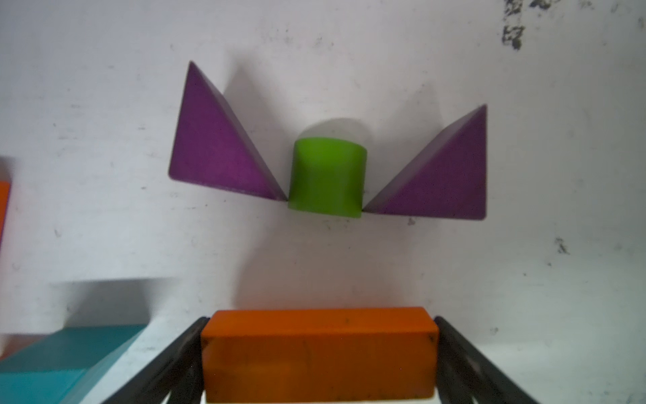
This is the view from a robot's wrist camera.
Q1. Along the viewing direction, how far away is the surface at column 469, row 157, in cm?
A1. Roughly 9 centimeters.

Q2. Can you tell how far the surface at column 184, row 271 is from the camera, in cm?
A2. 11 centimeters, roughly.

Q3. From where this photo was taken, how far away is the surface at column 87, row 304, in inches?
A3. Depth: 4 inches.

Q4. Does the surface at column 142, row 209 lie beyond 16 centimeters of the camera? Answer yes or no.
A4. No

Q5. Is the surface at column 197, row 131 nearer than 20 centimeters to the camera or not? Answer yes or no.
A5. Yes

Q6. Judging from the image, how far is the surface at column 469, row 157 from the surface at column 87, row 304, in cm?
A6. They're about 18 centimeters apart.

